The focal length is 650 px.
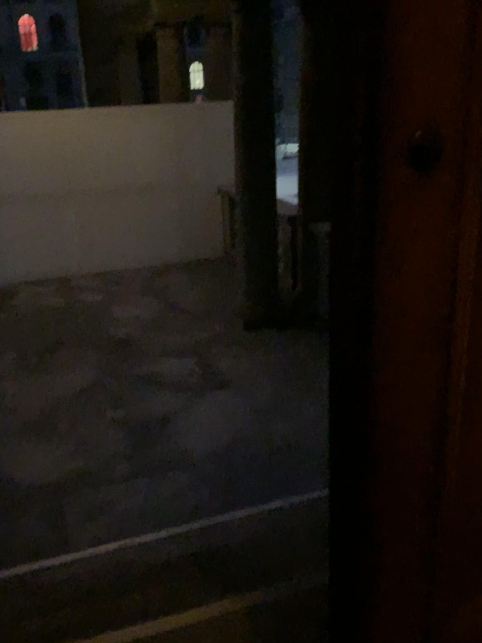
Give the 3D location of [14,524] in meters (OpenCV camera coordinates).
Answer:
(-1.29, 1.16, 3.70)

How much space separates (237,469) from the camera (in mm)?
4166

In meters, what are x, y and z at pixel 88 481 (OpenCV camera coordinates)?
(-0.97, 1.01, 4.11)

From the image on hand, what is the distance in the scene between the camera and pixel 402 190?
104cm

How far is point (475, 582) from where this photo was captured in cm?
141

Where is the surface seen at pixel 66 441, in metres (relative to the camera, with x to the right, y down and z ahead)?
(-1.24, 0.85, 4.61)

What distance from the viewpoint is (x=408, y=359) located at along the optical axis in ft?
3.78

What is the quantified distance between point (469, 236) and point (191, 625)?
4.84 feet

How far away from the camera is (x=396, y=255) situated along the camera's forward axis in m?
1.07

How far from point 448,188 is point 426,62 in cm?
20

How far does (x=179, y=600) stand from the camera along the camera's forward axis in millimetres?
2175

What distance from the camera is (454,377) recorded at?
1.19 m

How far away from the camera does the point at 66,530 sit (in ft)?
11.9

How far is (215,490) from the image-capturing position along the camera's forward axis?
3.93 m
